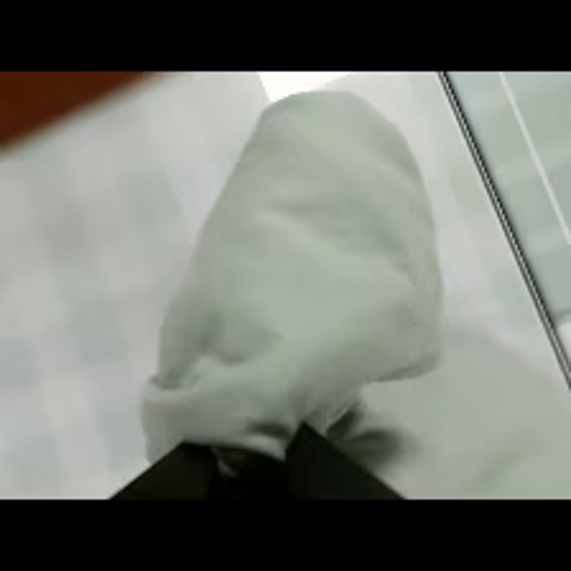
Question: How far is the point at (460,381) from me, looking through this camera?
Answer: Approximately 38.2 cm.

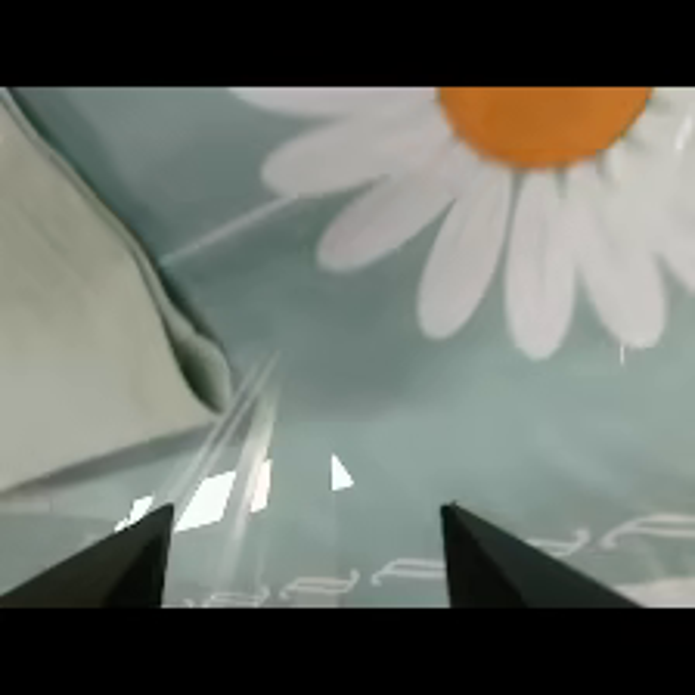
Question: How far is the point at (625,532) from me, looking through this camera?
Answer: Approximately 20.2 cm.

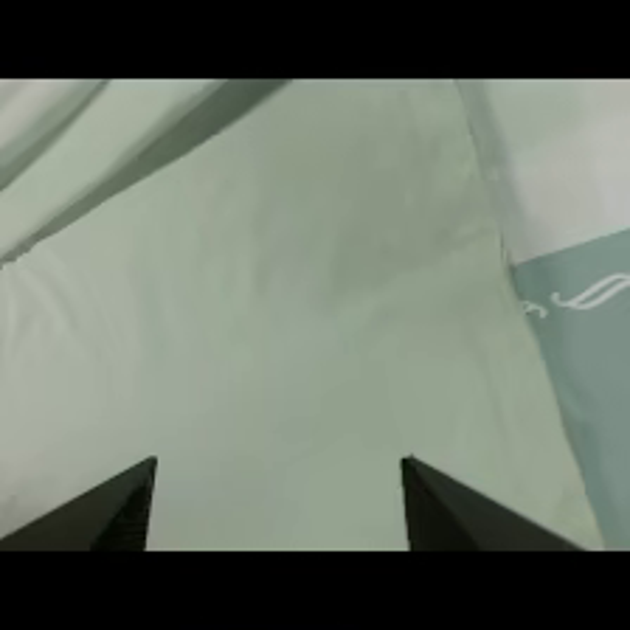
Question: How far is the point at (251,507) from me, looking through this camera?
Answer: Approximately 35.6 cm.

